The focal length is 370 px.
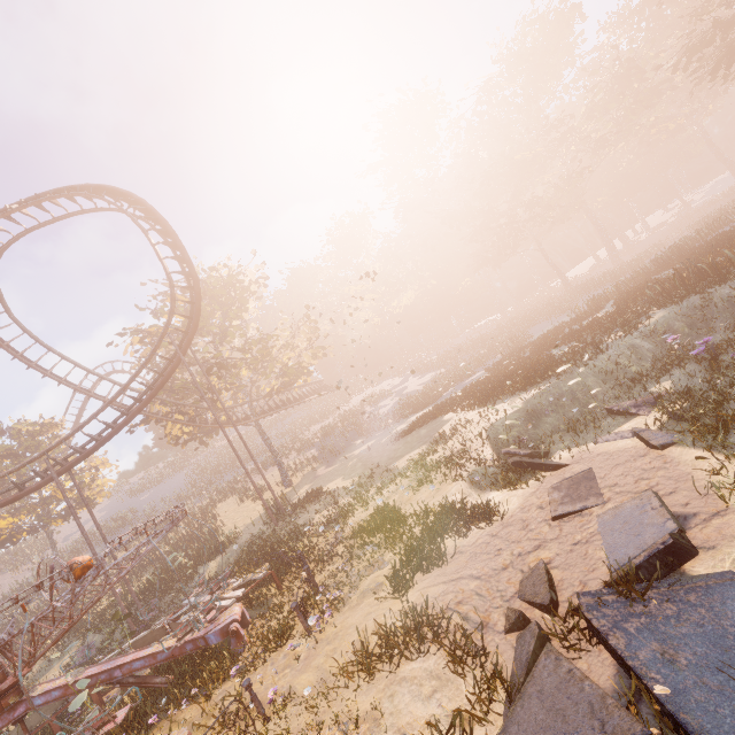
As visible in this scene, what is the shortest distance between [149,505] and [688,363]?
5746cm

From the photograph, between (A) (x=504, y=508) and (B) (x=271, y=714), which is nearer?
(B) (x=271, y=714)

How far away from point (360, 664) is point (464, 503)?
5.24 meters

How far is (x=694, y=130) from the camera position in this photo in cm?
6031

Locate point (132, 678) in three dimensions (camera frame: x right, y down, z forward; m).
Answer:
(-5.95, 7.87, 9.31)

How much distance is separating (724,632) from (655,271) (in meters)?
31.3

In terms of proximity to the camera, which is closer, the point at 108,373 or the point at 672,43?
the point at 108,373

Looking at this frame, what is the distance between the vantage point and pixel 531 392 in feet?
47.0

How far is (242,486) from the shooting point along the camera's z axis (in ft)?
121

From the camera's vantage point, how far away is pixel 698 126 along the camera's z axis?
56.3 metres

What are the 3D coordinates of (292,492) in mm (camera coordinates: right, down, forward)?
(-6009, 9955, 29359)

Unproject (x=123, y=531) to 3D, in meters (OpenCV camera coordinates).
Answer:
(-29.01, 19.45, 43.69)

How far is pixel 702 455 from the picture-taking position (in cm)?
672

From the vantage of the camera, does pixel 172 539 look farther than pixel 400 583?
Yes

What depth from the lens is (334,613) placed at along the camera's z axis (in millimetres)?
8391

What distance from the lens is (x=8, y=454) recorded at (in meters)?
30.6

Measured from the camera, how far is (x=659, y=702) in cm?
343

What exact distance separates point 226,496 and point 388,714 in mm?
36328

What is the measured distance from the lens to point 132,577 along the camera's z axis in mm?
28812

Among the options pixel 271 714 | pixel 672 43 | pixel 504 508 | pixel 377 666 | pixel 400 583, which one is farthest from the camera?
pixel 672 43

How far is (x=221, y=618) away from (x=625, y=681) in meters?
9.95

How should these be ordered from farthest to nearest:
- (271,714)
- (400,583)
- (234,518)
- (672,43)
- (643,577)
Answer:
(672,43)
(234,518)
(400,583)
(271,714)
(643,577)

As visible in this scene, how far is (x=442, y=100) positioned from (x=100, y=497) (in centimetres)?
6900
